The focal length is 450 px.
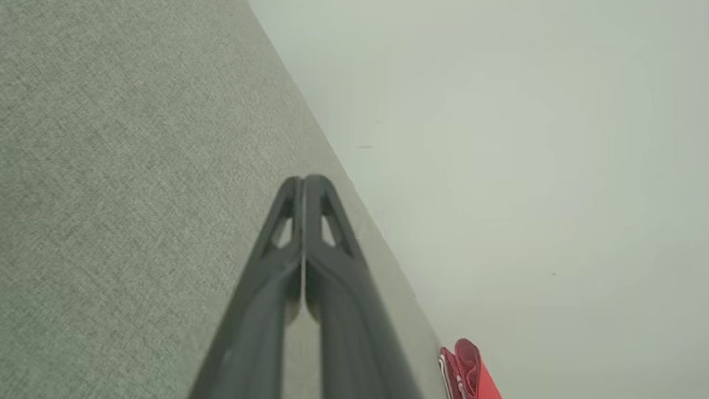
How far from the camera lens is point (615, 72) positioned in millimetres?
650

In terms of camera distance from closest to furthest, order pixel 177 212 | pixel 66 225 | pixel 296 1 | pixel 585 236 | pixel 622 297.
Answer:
pixel 66 225
pixel 177 212
pixel 296 1
pixel 585 236
pixel 622 297

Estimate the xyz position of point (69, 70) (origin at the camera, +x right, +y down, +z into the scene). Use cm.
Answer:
(-13.1, -6.0, 18.5)

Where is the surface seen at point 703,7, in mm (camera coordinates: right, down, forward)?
(450, -247, 596)

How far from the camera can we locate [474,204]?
0.782 m

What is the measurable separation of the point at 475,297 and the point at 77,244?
0.845 meters

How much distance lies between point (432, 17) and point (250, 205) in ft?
1.420

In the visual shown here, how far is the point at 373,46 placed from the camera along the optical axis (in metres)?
0.617

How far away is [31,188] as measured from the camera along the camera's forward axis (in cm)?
15.4

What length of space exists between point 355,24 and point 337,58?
53 mm

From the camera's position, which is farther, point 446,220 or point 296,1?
point 446,220

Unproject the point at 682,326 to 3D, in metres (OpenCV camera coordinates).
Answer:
(0.664, 0.257, 0.974)

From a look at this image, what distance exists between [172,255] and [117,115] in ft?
0.245

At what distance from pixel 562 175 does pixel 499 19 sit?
0.934 feet

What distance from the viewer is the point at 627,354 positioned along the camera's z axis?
1.029 metres

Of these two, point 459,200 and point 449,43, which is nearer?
point 449,43

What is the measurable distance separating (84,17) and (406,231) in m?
0.669

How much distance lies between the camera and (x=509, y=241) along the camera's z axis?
833 mm

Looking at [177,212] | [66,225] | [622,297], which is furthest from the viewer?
[622,297]

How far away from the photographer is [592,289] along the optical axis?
91.1 centimetres

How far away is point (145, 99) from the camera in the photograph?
0.228 metres

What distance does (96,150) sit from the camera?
18.6 centimetres
